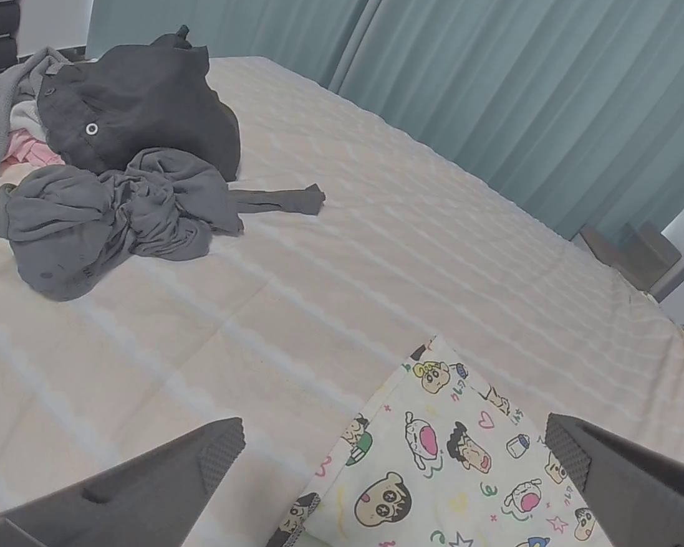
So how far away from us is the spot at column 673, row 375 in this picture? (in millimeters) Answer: 504
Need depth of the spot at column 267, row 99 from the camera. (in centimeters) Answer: 77.4
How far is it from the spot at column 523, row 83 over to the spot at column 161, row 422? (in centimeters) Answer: 147.5
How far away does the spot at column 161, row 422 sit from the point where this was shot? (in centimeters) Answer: 22.4
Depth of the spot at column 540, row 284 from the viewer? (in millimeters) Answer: 658
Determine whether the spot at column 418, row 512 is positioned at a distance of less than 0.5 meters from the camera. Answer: yes
